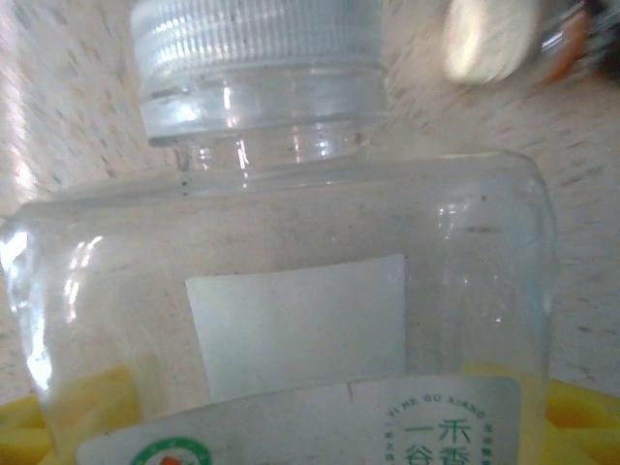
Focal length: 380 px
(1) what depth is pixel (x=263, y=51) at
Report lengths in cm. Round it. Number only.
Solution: 9
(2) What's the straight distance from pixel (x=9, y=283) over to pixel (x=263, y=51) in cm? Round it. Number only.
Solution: 13
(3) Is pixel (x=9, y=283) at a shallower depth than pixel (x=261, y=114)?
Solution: Nope.
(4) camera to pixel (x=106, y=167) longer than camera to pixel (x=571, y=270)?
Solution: Nope.
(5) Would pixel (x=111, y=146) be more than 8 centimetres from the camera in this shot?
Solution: Yep.
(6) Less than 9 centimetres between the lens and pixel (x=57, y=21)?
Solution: Nope.
